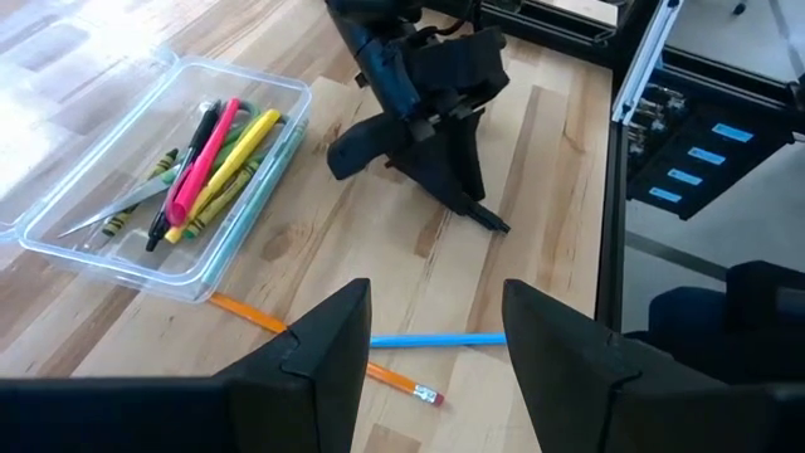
**With depth held fixed, what translation aligns the gripper with the black pen near (203,130) in cm? Round it. Number only. Count right and up as positive.**
[-18, 2]

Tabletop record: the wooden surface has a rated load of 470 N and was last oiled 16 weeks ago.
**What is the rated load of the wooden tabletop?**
The wooden tabletop has a rated load of 470 N.

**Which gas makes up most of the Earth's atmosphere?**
Nitrogen

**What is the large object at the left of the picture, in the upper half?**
It is an open clear plastic container with pens and crayons in it.

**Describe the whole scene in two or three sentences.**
A wooden tabletop holds an open clear plastic container of pens, crayons and other items, with an orange pencil and a thin blue object lying nearby. Two black gripper jaws reach in from the bottom of the picture, and another black mechanical device stands on the table near the top. On the right, past the table's edge, there is black equipment with blue labels.

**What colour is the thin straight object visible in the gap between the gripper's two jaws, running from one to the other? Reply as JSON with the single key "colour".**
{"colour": "blue"}

**The gripper needs to line up with the yellow pen near (233,161); what side-to-side move does that take in cm? Round it. Number only. Count right as positive.**
-15

**Robot self-check: advance 30cm in gripper direction; still short of the box near (258,203)?**
no

